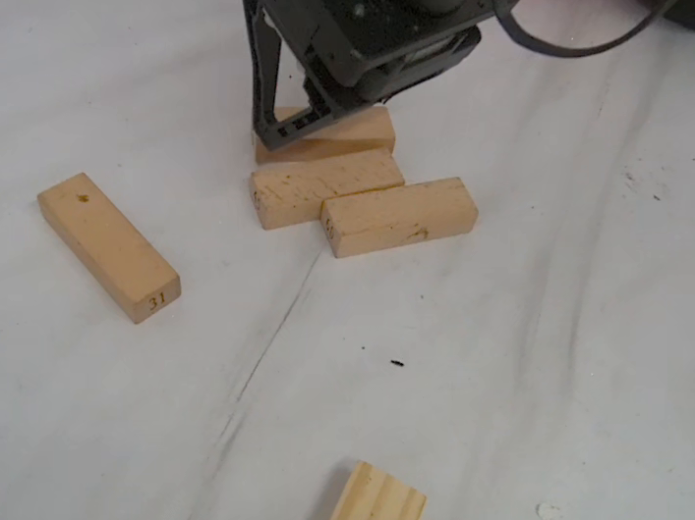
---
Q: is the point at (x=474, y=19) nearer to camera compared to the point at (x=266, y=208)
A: yes
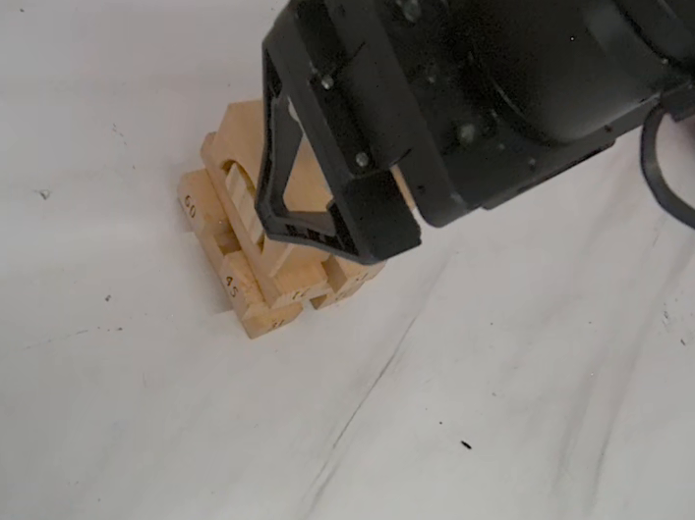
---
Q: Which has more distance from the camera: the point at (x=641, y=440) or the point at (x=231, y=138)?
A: the point at (x=641, y=440)
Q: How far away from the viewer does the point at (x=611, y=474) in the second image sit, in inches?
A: 14.1 inches
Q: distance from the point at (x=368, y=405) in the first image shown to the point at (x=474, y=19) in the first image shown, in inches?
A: 5.8 inches
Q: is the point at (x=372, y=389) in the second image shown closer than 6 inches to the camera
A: no
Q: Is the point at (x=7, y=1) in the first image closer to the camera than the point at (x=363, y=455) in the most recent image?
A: no
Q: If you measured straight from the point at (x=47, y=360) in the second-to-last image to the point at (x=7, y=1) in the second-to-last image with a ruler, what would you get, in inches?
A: 9.6 inches
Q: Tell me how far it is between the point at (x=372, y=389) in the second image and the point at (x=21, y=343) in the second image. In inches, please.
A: 6.2 inches
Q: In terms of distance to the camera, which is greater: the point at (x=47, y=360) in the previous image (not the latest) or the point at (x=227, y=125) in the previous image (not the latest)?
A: the point at (x=227, y=125) in the previous image (not the latest)
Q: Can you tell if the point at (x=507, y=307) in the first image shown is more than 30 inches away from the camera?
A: no
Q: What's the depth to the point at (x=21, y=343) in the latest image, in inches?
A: 10.0 inches
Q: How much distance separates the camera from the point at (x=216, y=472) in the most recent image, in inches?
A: 10.4 inches
